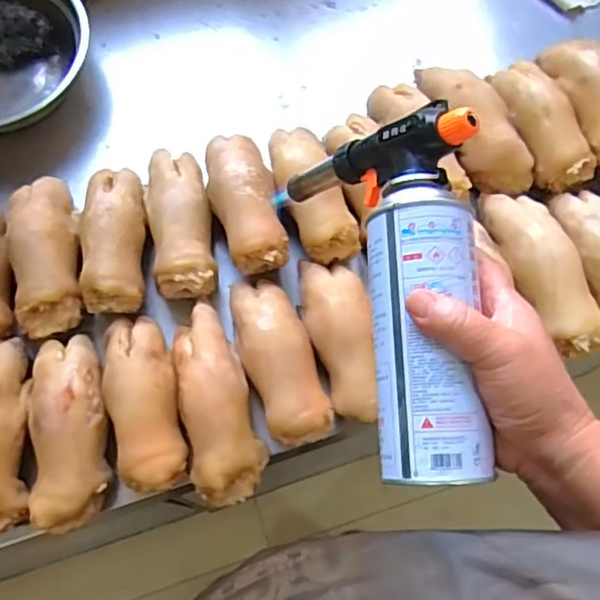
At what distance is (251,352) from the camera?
1.737 feet

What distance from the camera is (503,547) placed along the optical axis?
274 millimetres

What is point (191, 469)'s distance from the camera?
51.7cm

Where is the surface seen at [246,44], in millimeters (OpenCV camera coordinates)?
(-63, -299, 724)

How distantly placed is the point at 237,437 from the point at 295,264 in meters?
0.19

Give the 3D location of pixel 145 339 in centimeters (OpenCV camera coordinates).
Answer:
(-13.3, 3.4, 53.2)

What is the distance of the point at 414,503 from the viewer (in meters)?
1.22

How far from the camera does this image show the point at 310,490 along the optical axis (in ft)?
4.00

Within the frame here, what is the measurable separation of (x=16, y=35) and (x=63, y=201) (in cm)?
21.4

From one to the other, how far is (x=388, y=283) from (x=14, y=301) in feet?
1.21

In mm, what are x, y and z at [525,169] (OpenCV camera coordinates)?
(224, -130, 614)

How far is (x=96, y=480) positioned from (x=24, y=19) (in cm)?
48.7

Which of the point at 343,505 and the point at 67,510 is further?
the point at 343,505

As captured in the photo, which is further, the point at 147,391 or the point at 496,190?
the point at 496,190

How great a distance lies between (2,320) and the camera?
0.55 m

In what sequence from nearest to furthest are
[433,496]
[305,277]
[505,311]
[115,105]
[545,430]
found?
[545,430] → [505,311] → [305,277] → [115,105] → [433,496]

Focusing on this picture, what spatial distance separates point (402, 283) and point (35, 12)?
0.56m

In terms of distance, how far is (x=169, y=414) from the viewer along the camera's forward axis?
0.51 meters

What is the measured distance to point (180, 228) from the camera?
0.56 metres

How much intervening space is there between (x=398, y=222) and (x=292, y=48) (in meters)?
0.44

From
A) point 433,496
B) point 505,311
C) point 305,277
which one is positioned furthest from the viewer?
point 433,496

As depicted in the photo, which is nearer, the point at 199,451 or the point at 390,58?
the point at 199,451

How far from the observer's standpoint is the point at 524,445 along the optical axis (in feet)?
1.06
